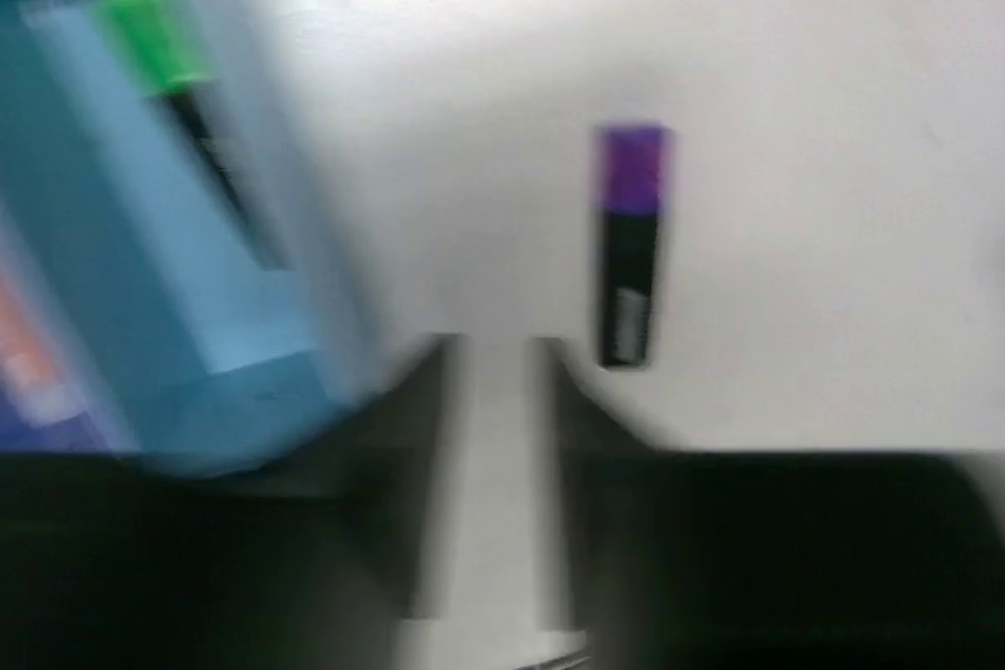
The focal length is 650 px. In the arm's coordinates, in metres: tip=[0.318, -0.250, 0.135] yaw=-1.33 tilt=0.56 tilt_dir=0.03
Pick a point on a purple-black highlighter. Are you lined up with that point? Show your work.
Purple-black highlighter: pixel (633, 147)
Going straight down, the gripper lands at: (469, 219)
Offset right in the image ≈ 0.061 m
Offset up in the image ≈ 0.030 m
Image right, in the arm's axes = (cos(yaw), sin(yaw)) = (cos(-1.33), sin(-1.33)) = (0.238, -0.971)
Image up, in the arm's axes = (-sin(yaw), cos(yaw)) = (0.971, 0.238)
Move = offset right × image right + offset up × image up = 0.061 × (0.238, -0.971) + 0.030 × (0.971, 0.238) = (0.044, -0.052) m
New position = tip + move = (0.318, -0.250) + (0.044, -0.052) = (0.362, -0.302) m
Length of the move = √(0.044² + (-0.052)²) = 0.068 m
Lined up (within 0.02 m)? 0.068 ≥ 0.02, so no
